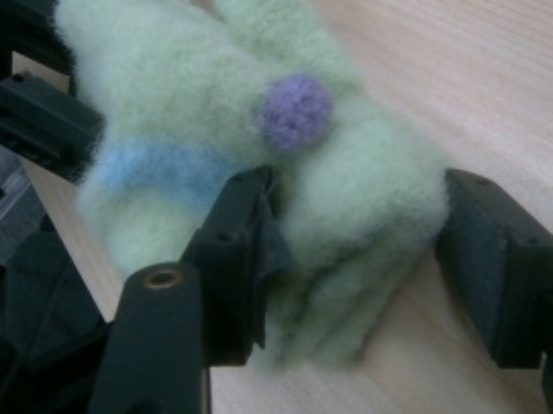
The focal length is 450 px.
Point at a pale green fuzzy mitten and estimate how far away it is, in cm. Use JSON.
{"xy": [225, 92], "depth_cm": 11.8}
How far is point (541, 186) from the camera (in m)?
0.105
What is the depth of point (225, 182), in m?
0.091
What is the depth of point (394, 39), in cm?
14.0
